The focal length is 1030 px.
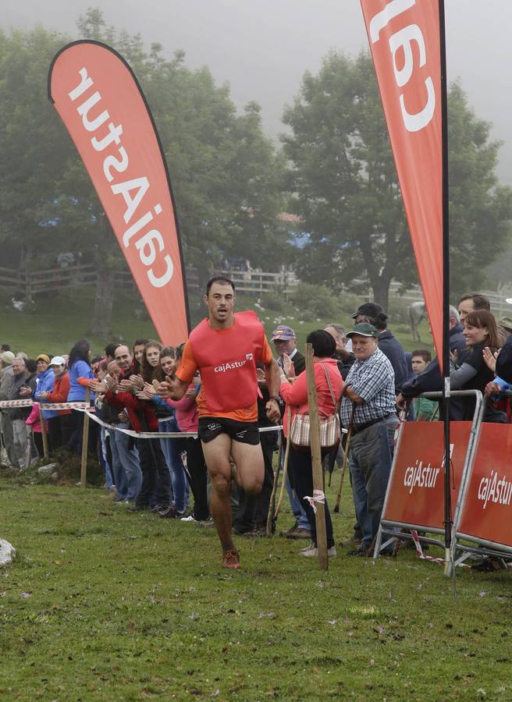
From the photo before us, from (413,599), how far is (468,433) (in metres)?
1.58

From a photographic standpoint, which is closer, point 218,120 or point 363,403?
point 363,403

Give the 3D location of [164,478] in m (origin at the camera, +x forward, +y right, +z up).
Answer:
(12.45, -1.10, -1.54)

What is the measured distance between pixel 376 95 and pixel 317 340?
2149 inches

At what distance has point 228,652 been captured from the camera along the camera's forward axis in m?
5.47

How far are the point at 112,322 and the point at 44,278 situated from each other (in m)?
5.57

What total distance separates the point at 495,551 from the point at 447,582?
44cm

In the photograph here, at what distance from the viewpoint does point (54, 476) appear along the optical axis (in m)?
15.9

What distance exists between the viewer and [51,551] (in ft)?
29.5

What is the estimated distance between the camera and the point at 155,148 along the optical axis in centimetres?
1328

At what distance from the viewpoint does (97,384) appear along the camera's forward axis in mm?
13398

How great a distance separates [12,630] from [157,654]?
38.6 inches

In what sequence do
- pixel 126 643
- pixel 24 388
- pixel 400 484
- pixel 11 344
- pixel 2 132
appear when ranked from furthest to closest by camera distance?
pixel 2 132 > pixel 11 344 > pixel 24 388 > pixel 400 484 > pixel 126 643

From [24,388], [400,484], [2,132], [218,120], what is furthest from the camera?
[218,120]

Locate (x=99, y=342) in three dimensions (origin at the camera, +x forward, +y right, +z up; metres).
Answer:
(47.38, -7.17, 0.38)

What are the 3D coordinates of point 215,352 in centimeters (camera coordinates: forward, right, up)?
(830, -33, -1)

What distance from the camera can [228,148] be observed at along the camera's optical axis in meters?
64.6

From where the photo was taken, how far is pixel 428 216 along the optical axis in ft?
23.9

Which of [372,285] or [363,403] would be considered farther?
[372,285]

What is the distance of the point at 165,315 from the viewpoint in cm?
1284

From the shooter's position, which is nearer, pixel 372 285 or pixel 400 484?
pixel 400 484

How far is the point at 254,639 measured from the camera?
5719 mm

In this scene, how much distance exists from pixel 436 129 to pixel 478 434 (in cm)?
229
